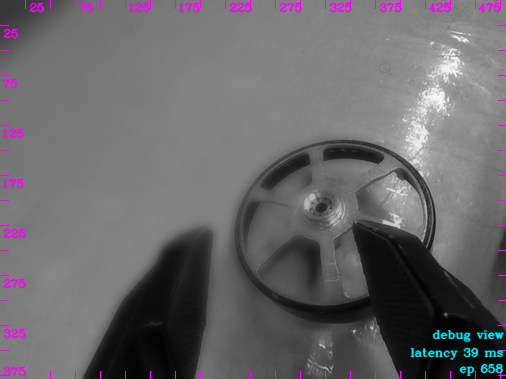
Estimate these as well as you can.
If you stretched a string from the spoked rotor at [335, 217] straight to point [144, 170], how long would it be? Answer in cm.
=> 11.2 centimeters.
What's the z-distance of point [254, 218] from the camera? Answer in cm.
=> 15.6 centimeters.
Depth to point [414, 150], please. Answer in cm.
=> 16.2 centimeters.
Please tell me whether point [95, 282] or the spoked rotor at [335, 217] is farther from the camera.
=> Point [95, 282].
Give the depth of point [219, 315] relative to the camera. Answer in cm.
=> 13.8 centimeters.
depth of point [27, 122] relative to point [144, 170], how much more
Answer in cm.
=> 3.1 centimeters.
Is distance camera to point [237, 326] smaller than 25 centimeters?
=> Yes.
